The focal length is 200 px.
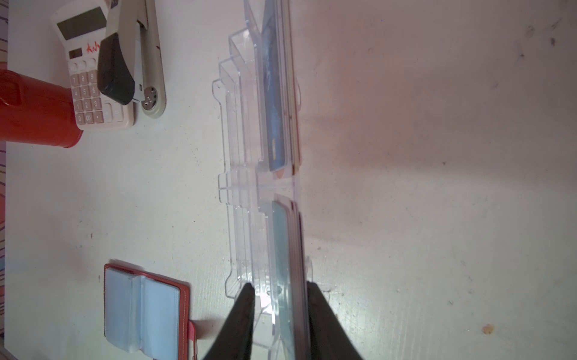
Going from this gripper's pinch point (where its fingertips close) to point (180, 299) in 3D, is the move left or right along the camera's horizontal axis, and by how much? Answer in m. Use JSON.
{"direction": "left", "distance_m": 0.122}

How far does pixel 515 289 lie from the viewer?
0.146 metres

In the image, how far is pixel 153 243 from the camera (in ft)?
0.900

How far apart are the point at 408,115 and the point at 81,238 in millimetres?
482

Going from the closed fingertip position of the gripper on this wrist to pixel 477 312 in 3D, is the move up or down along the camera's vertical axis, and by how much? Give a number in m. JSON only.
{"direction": "down", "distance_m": 0.044}

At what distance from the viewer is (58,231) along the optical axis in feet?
1.166

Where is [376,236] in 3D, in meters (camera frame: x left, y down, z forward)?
(-0.086, 0.046, 0.177)

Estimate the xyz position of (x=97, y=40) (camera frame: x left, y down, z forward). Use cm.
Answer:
(23.9, -17.3, 26.6)

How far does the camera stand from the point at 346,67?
0.185m

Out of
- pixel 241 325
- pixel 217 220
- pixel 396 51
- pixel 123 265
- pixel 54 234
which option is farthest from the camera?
pixel 54 234

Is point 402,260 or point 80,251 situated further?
point 80,251

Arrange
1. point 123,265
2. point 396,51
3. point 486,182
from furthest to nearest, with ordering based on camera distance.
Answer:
point 123,265 → point 396,51 → point 486,182

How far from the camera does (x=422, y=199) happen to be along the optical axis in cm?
16.5

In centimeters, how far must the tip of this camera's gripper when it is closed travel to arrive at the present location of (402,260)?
12.9

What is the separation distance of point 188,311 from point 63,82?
1.356 ft

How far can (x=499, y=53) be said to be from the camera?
147mm

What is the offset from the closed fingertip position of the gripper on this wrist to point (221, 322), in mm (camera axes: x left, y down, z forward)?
(68, 106, 142)

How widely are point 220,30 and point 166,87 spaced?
0.322 ft

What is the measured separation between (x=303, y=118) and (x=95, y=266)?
15.12 inches

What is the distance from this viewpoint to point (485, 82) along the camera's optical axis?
5.92 inches

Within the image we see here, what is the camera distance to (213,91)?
239 millimetres

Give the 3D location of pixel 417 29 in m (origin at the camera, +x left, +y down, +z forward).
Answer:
(-0.114, -0.115, 0.165)

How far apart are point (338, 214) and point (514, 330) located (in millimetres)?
143

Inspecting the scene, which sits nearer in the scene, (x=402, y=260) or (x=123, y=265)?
(x=402, y=260)

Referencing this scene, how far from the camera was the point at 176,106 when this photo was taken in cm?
25.8

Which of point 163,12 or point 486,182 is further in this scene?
point 163,12

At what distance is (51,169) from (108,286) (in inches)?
9.43
